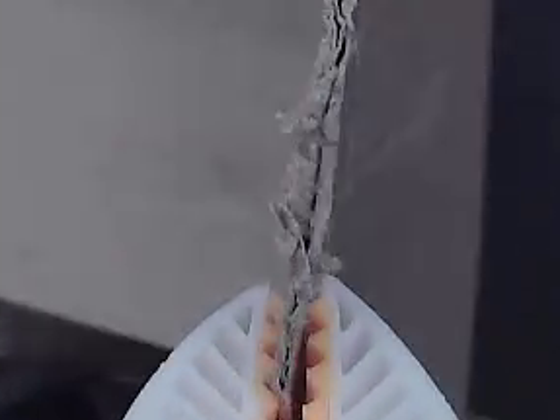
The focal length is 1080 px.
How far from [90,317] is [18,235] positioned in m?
0.02

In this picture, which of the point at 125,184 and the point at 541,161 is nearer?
the point at 125,184

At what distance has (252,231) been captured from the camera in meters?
0.20

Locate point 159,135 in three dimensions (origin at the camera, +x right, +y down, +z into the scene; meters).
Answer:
(-0.023, -0.014, 0.206)

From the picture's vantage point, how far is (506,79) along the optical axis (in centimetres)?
30.0

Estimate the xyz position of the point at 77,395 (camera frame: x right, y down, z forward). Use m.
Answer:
(-0.058, 0.054, 0.300)

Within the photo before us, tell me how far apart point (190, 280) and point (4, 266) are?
4.5 centimetres

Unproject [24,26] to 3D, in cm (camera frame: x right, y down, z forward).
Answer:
(-5.2, -3.7, 21.3)

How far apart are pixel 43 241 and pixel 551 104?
0.492 feet

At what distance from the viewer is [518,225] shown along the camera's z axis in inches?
11.38

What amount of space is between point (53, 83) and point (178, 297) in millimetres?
50

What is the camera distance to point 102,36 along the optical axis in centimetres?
20.7

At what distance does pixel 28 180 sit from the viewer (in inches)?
8.62

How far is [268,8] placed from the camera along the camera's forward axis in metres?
0.19

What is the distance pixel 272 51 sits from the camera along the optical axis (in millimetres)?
194

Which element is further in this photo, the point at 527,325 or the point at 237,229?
the point at 527,325

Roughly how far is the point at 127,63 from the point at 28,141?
2.9 cm

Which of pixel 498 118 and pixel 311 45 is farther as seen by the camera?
pixel 498 118

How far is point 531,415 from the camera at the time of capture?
0.902 ft

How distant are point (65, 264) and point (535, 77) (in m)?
0.15

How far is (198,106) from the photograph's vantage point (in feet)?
0.66
